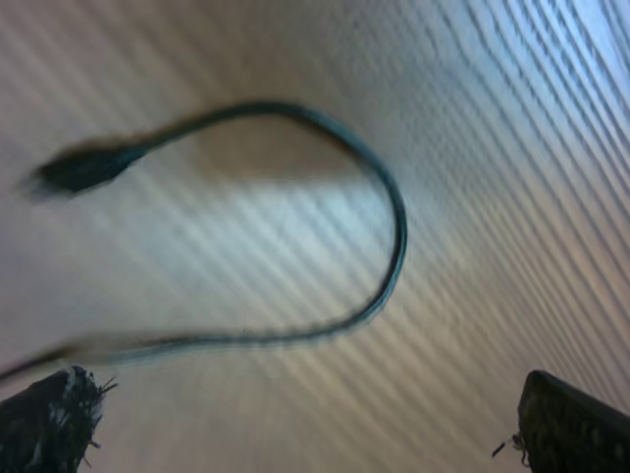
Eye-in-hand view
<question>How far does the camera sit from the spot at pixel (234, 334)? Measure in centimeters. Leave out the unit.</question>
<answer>20.6</answer>
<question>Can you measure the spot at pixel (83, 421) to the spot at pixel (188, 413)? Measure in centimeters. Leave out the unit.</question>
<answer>14.5</answer>
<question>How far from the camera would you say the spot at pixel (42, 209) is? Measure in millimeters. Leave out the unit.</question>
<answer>174</answer>
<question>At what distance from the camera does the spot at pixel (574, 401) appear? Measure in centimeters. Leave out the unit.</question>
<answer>7.9</answer>
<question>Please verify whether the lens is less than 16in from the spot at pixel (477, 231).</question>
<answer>yes</answer>
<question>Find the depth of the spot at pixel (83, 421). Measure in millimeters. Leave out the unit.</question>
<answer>88</answer>
